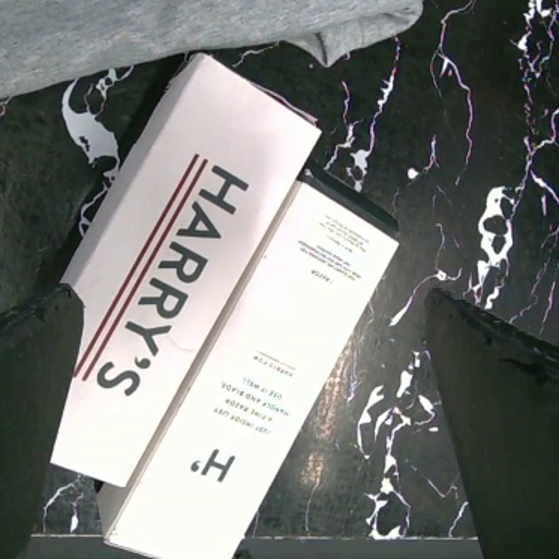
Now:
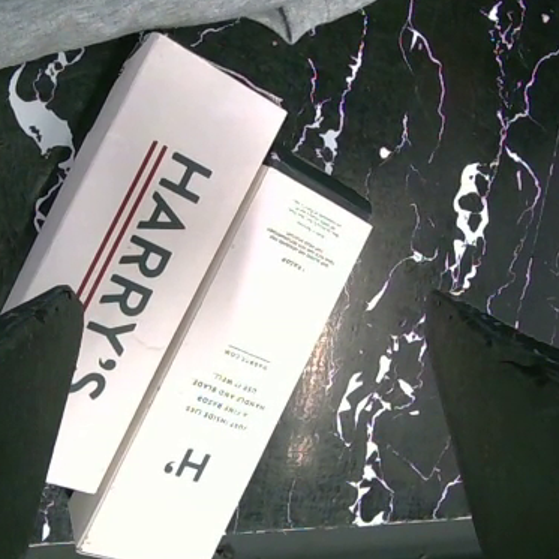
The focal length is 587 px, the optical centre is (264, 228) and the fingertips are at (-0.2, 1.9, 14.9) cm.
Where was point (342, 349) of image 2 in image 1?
[365, 362]
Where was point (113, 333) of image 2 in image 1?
[149, 333]
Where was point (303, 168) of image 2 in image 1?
[334, 185]
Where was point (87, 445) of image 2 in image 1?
[119, 440]
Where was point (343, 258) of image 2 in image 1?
[370, 273]
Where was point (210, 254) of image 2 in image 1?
[243, 262]
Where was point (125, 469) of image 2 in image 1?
[153, 466]
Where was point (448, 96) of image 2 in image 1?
[476, 121]
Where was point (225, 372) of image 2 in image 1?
[253, 377]
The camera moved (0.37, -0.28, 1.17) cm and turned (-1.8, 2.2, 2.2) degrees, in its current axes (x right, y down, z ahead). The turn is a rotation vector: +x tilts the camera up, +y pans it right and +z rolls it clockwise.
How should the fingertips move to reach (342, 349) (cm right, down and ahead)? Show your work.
Same point in image 1: (365, 362)
Lens distortion: small
Without the rotation = (365, 362) rotated by (1.8, -2.2, -2.2) degrees = (346, 339)
Parallax in y = 339 - 349 = -10 px
Pixels from centre = 339 - 228 = 111 px
Depth = (focal length · move down - pixels from centre · move ahead) / parallax = (587 · (-0.28) - 111 · 1.17) / (-10) = (-164.36 - 129.87) / (-10) = -294.23 / (-10) = 29.4 cm
Right of the camera = (x - centre x) · depth / focal length = (342 - 264) · 29.4 / 587 = 3.9 cm
Down from the camera = (y - centre y) · depth / focal length = (349 - 228) · 29.4 / 587 = 6.1 cm
Offset = (right, down, depth) - fingertips = (3.9, 6.1, 29.4) - (-0.2, 1.9, 14.9) = (4.1, 4.2, 14.5) cm
Would the fingertips close on that exact spot? no
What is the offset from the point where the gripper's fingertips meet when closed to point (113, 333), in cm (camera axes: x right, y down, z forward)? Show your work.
Same point in image 1: (149, 333)
Lens distortion: small
Without the rotation = (149, 333) rotated by (1.8, -2.2, -2.2) degrees = (130, 320)
Parallax in x = 130 - 113 = 17 px
Pixels from centre = 130 - 264 = -134 px
Depth = (focal length · move right - pixels from centre · move ahead) / parallax = (587 · 0.37 - (-134) · 1.17) / 17 = (217.19 - (-156.78)) / 17 = 373.97 / 17 = 22.0 cm
Right of the camera = (x - centre x) · depth / focal length = (113 - 264) · 22.0 / 587 = -5.7 cm
Down from the camera = (y - centre y) · depth / focal length = (333 - 228) · 22.0 / 587 = 3.9 cm
Offset = (right, down, depth) - fingertips = (-5.7, 3.9, 22.0) - (-0.2, 1.9, 14.9) = (-5.5, 2.0, 7.1) cm
Would the fingertips close on that exact spot? no
